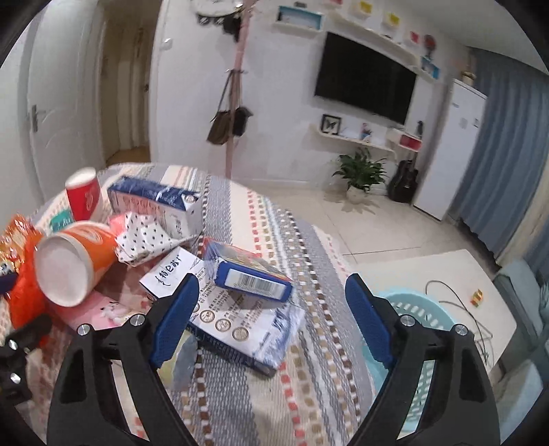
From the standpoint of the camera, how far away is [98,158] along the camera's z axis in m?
1.673

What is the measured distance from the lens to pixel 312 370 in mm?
145

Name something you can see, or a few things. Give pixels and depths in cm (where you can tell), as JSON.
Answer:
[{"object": "orange paper cup", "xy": [72, 268]}, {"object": "low white table", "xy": [429, 271], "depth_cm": 76.2}, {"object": "light blue basket", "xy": [419, 301], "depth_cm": 32.5}, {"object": "small blue box", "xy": [250, 276], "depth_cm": 13.5}]

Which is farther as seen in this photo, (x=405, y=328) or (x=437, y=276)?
(x=437, y=276)

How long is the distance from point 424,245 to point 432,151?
47.76 inches

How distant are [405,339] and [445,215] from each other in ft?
9.216

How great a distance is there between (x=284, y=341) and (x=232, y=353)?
42mm

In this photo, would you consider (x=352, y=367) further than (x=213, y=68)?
No

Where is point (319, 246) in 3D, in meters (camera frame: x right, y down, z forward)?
(0.060, 0.031, 0.278)

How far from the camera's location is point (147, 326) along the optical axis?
0.205ft

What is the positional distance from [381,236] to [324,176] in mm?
819

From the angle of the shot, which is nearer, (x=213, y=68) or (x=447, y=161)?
(x=213, y=68)

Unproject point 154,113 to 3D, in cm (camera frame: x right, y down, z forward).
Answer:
(-100.0, -91.3, 138.0)

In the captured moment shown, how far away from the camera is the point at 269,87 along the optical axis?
4.772 feet

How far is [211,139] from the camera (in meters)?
1.332

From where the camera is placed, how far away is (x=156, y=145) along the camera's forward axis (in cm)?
155.1

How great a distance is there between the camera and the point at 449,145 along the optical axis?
1641 millimetres

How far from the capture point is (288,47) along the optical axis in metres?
1.252
